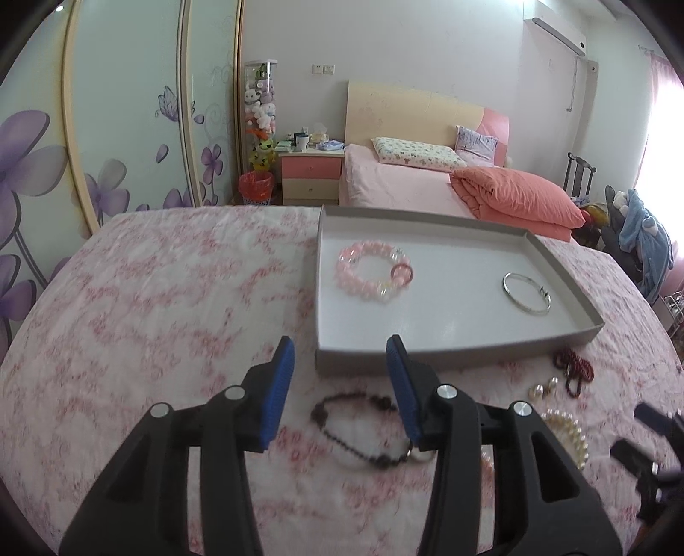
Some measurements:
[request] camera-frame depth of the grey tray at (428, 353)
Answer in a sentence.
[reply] The depth of the grey tray at (428, 353) is 162 mm.
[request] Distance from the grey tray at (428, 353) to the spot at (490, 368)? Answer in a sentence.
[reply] Taking depth into account, the spot at (490, 368) and the grey tray at (428, 353) are 80 mm apart.
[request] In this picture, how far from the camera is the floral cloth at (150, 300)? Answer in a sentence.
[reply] The floral cloth at (150, 300) sits 217 mm from the camera.
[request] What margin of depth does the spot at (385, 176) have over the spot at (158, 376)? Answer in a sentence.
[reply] Along the optical axis, the spot at (385, 176) is offset behind the spot at (158, 376) by 1259 mm.
